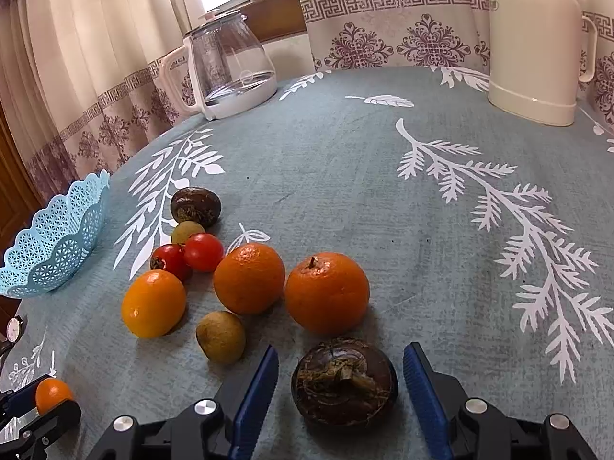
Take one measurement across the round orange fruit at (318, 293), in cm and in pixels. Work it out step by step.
Real size: about 3.9 cm
Endpoints: (284, 293), (369, 293)
Size in the image = 369 - 284 = 85 px
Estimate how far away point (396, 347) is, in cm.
13.1
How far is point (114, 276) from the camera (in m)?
0.210
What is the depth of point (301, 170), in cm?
24.8
